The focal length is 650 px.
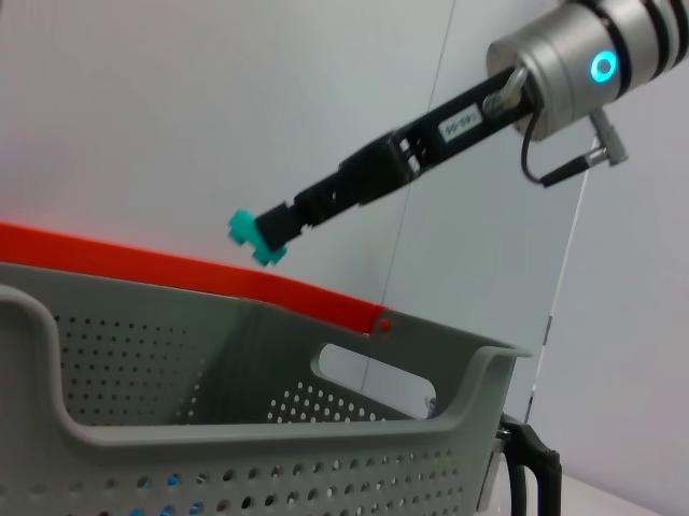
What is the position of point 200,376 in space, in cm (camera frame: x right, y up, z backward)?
(-10.3, -8.6, -49.5)

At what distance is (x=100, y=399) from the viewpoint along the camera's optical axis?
1.477 feet

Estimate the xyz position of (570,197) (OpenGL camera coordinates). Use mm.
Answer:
(324, 92, -921)

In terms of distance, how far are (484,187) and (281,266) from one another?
1.023ft

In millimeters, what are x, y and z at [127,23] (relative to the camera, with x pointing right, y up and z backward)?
(-136, 155, -427)

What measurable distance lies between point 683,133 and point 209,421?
2.391ft

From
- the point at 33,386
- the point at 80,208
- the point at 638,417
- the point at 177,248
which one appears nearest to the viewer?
the point at 33,386

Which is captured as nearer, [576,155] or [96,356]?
[96,356]

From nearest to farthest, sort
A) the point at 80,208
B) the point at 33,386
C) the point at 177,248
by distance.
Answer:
the point at 33,386 → the point at 80,208 → the point at 177,248

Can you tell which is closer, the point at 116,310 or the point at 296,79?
the point at 116,310

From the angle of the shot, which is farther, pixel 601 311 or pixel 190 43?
pixel 601 311

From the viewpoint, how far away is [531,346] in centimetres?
92.5

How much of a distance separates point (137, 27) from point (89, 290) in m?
0.17

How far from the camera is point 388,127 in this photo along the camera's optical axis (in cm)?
62.3

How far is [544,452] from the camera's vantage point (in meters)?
0.51

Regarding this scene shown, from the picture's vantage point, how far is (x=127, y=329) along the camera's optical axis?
454 millimetres

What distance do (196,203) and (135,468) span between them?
31.7 centimetres

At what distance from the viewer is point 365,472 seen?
0.27 m

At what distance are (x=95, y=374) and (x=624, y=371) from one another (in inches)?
27.54

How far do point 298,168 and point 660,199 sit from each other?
56.6cm

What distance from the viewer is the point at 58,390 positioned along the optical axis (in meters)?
0.17

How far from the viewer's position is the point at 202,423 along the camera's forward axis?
0.50m

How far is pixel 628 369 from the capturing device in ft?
2.88
